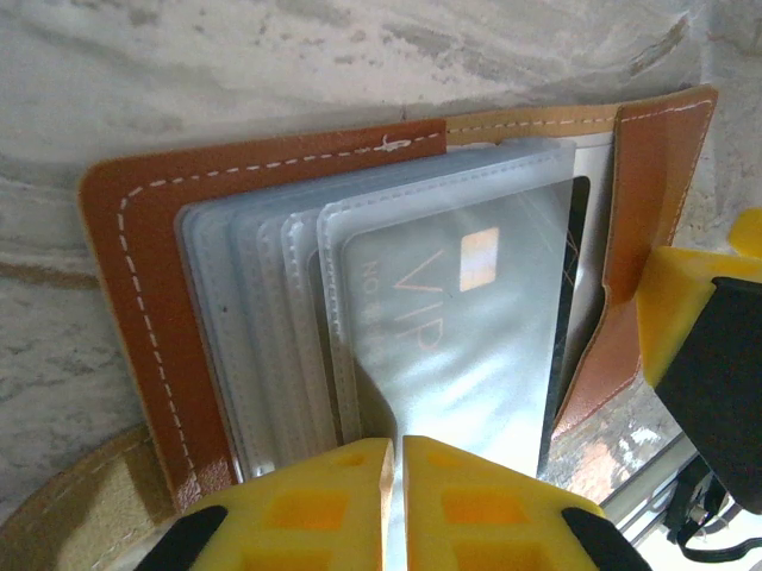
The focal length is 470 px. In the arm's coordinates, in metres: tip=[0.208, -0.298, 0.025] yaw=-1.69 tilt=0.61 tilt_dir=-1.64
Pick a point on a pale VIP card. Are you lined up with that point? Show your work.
Pale VIP card: at (464, 346)
Going straight down, the gripper lands at: (356, 422)
Offset right in the image ≈ 0.018 m
Offset up in the image ≈ 0.019 m
Image right, in the arm's axes = (cos(yaw), sin(yaw)) = (cos(-1.69), sin(-1.69)) = (-0.119, -0.993)
Image up, in the arm's axes = (-sin(yaw), cos(yaw)) = (0.993, -0.119)
Move = offset right * image right + offset up * image up = 0.018 * (-0.119, -0.993) + 0.019 * (0.993, -0.119) = (0.017, -0.020) m
Goal = tip + move = (0.208, -0.298) + (0.017, -0.020) = (0.225, -0.318) m
Distance to move = sqrt(0.017^2 + (-0.020)^2) = 0.026 m
Lined up (within 0.02 m)? 0.026 >= 0.02, so no
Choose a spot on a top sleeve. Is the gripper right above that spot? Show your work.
Top sleeve: at (357, 239)
Going straight down, the gripper lands at: (356, 422)
Offset right in the image ≈ -0.006 m
Offset up in the image ≈ 0.047 m
Image right, in the arm's axes = (cos(yaw), sin(yaw)) = (cos(-1.69), sin(-1.69)) = (-0.119, -0.993)
Image up, in the arm's axes = (-sin(yaw), cos(yaw)) = (0.993, -0.119)
Move = offset right * image right + offset up * image up = -0.006 * (-0.119, -0.993) + 0.047 * (0.993, -0.119) = (0.047, 0.000) m
Goal = tip + move = (0.208, -0.298) + (0.047, 0.000) = (0.255, -0.298) m
Distance to move = sqrt(0.047^2 + 0.000^2) = 0.047 m
Lined up (within 0.02 m)? 0.047 >= 0.02, so no
